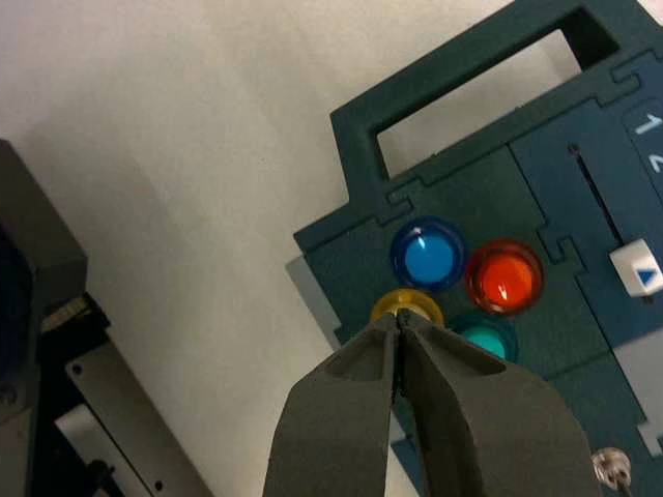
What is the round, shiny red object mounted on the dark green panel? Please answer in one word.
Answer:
Button
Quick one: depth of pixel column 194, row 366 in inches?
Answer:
12.9 inches.
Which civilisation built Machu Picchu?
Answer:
The Inca civilisation
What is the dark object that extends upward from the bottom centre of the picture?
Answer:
A robot gripper
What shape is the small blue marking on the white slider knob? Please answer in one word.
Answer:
Triangle
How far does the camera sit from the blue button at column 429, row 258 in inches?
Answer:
7.3 inches.
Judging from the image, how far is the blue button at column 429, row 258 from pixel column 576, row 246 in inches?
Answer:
2.5 inches.
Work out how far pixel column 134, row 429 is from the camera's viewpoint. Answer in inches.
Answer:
13.8 inches.
